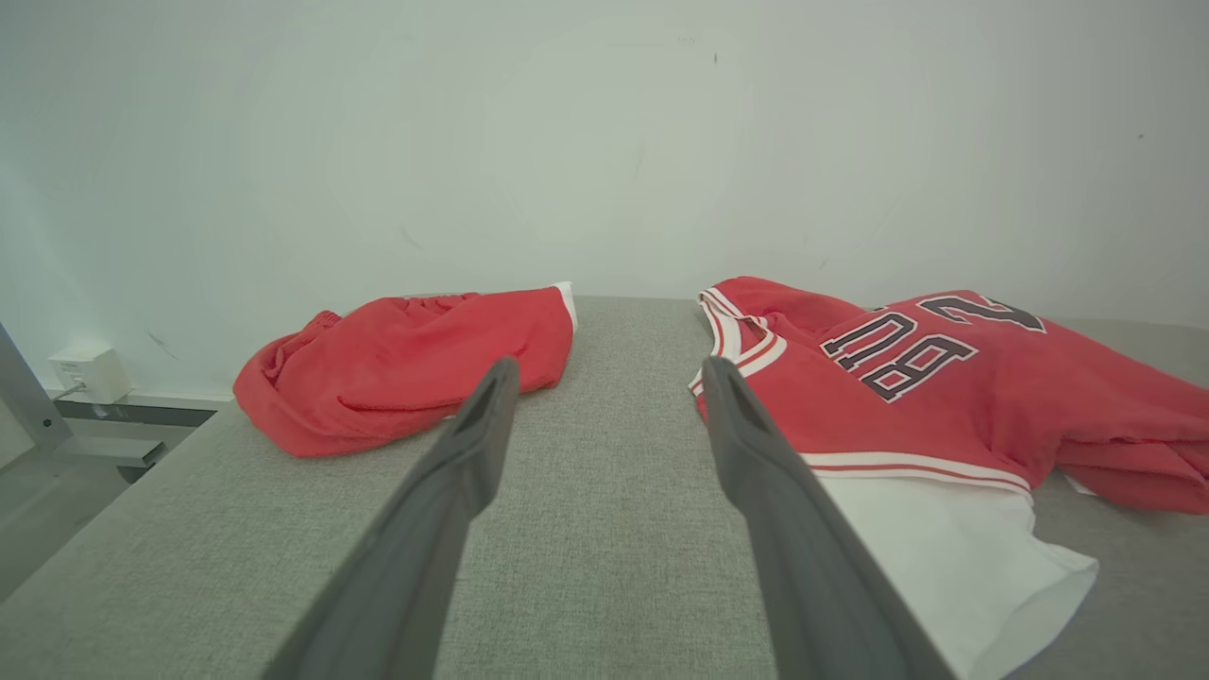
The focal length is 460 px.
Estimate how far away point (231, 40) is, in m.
0.54
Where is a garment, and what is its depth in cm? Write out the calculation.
Pixel: (359, 381)
Opposite edges: (240, 404), (575, 328)
Apparent size = √((575 - 240)² + (404 - 328)²) = 344 px
Actual size ≈ 22.6 cm
Distance = focal length × actual size / apparent size = 460 × 22.6 / 344 = 30.2 cm
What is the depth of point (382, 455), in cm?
27.5
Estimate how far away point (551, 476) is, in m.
0.26
